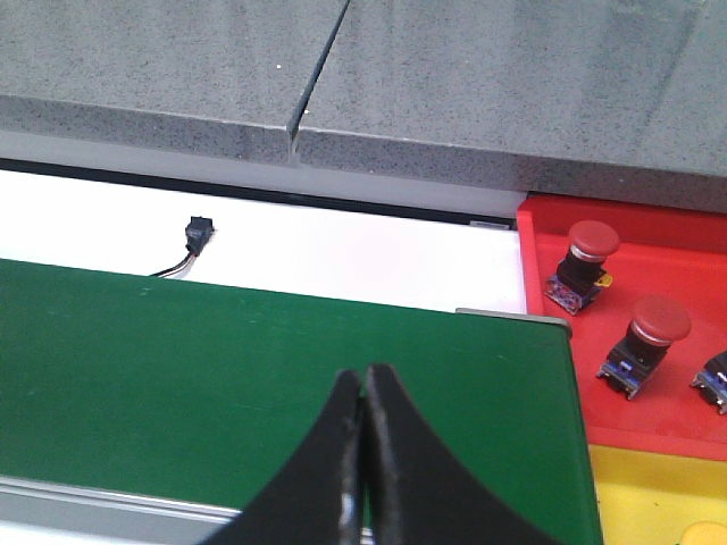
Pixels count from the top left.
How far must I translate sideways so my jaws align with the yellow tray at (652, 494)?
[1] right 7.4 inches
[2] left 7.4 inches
[1] right 7.4 inches
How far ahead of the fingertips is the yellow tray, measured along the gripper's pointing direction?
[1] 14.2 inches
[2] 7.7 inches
[2] 7.7 inches
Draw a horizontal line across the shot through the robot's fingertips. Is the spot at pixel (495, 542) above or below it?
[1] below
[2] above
[1] below
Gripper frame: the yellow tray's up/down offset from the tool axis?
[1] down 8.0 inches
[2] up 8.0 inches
[1] down 8.0 inches
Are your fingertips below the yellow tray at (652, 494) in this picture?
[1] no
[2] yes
[1] no
